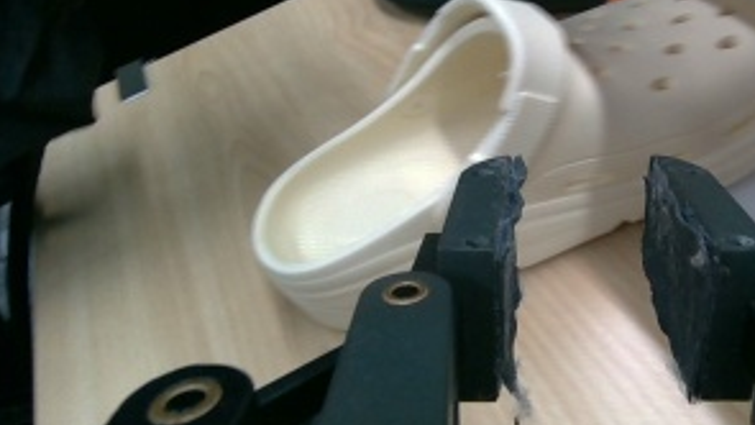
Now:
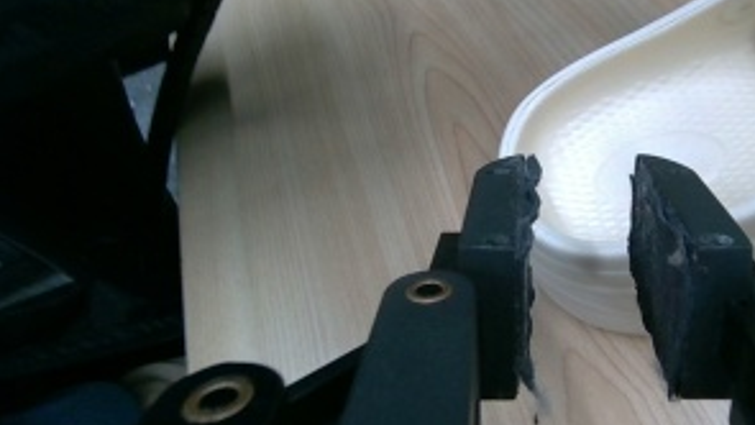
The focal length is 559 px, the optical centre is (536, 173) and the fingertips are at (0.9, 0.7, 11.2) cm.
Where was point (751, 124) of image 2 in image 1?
[433, 180]
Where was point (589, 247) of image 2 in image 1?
[328, 272]
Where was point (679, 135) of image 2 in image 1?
[385, 193]
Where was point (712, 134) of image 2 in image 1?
[406, 190]
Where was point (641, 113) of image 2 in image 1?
[360, 182]
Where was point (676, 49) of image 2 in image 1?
[382, 137]
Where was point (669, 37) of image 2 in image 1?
[372, 129]
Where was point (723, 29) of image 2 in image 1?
[409, 121]
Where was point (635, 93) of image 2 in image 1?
[359, 169]
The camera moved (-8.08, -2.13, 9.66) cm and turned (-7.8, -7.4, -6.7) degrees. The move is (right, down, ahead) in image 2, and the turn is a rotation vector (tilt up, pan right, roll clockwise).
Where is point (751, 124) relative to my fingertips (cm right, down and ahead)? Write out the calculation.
Same point in image 1: (433, 180)
Lens distortion: small
Without the rotation = (433, 180) rotated by (7.8, 7.4, 6.7) degrees = (510, 96)
Parallax in x = 510 - 751 = -241 px
Pixels from centre = 510 - 536 = -26 px
Depth = (focal length * move right - pixels from centre * move ahead) / parallax = (559 * (-8.08) - (-26) * 9.66) / (-241) = (-4516.72 - (-251.16)) / (-241) = -4265.56 / (-241) = 17.7 cm
Right of the camera = (x - centre x) * depth / focal length = (751 - 536) * 17.7 / 559 = 6.8 cm
Down from the camera = (y - centre y) * depth / focal length = (124 - 173) * 17.7 / 559 = -1.6 cm
From the fingertips = (right, down, depth) - fingertips = (6.8, -1.6, 17.7) - (0.9, 0.7, 11.2) = (5.9, -2.3, 6.5) cm
Would the fingertips close on that exact spot? no
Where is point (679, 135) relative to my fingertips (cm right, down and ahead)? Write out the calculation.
Same point in image 1: (385, 193)
Lens distortion: small
Without the rotation = (385, 193) rotated by (7.8, 7.4, 6.7) degrees = (463, 104)
Parallax in x = 463 - 679 = -216 px
Pixels from centre = 463 - 536 = -73 px
Depth = (focal length * move right - pixels from centre * move ahead) / parallax = (559 * (-8.08) - (-73) * 9.66) / (-216) = (-4516.72 - (-705.18)) / (-216) = -3811.54 / (-216) = 17.6 cm
Right of the camera = (x - centre x) * depth / focal length = (679 - 536) * 17.6 / 559 = 4.5 cm
Down from the camera = (y - centre y) * depth / focal length = (135 - 173) * 17.6 / 559 = -1.2 cm
From the fingertips = (right, down, depth) - fingertips = (4.5, -1.2, 17.6) - (0.9, 0.7, 11.2) = (3.6, -1.9, 6.4) cm
Would the fingertips close on that exact spot? no
